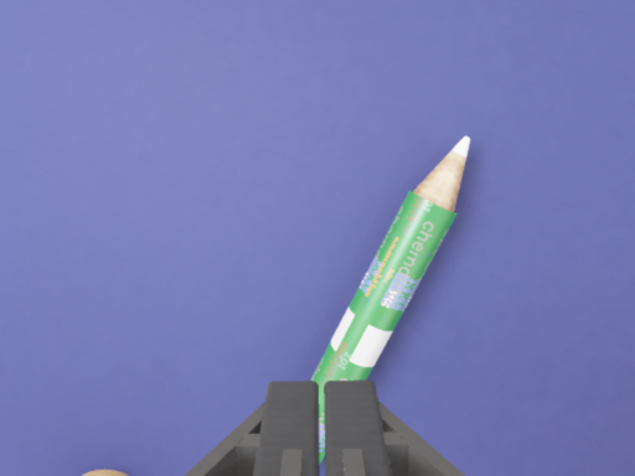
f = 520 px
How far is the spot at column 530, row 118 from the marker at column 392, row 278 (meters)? Close to 0.069 meters.
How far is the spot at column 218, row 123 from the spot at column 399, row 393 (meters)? Close to 0.120 meters.
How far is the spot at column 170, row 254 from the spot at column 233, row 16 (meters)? Close to 0.091 meters.
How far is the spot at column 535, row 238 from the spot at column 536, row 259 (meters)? Close to 0.007 meters.
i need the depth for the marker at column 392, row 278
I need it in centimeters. Around 16.9 centimeters.
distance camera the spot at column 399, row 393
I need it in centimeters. It's roughly 19.2 centimeters from the lens.
